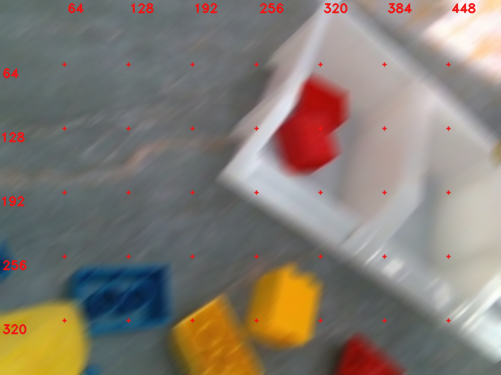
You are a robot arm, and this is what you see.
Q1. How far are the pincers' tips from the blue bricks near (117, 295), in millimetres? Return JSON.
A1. {"estimate_mm": 180}

